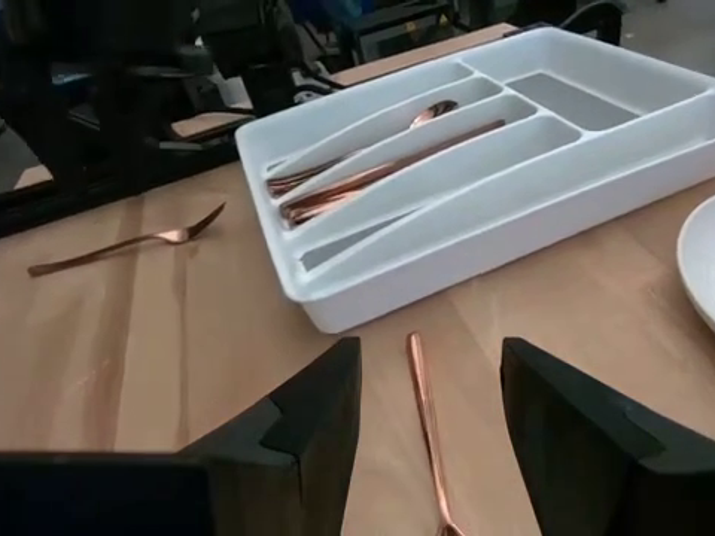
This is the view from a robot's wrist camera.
**Check the distance from my fingertips to the copper utensil seen at (172, 237). I need it in centimeters. Reply in plain English.**
roughly 41.6 centimeters

**What's the remaining forward stroke to the spoon seen at (285, 183)? I need it in centimeters. Reply in plain English.**
36.7 centimeters forward.

**Camera view: the spoon seen at (285, 183) left or right of the gripper? Reply in plain English.**
From what I can see, left.

